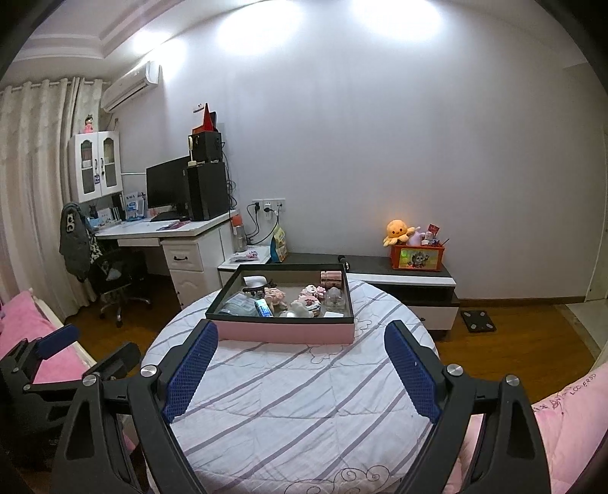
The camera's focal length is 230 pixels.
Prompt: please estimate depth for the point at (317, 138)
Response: 1388 millimetres

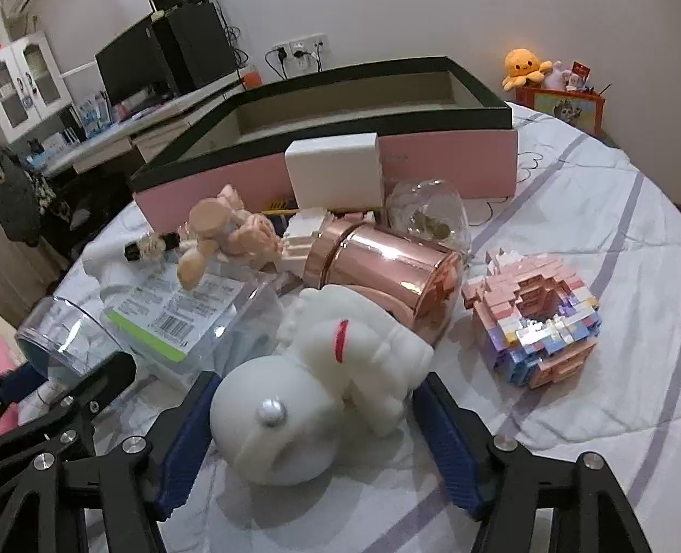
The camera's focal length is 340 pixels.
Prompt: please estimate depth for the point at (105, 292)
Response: 164 millimetres

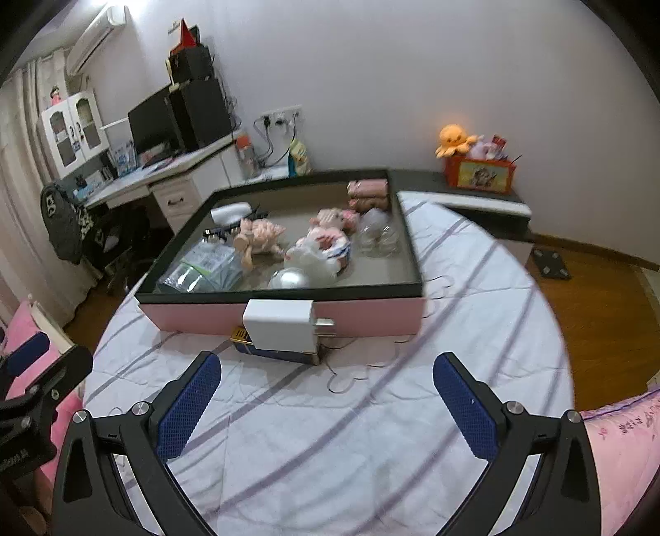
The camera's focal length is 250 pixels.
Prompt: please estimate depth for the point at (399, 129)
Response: 1079 millimetres

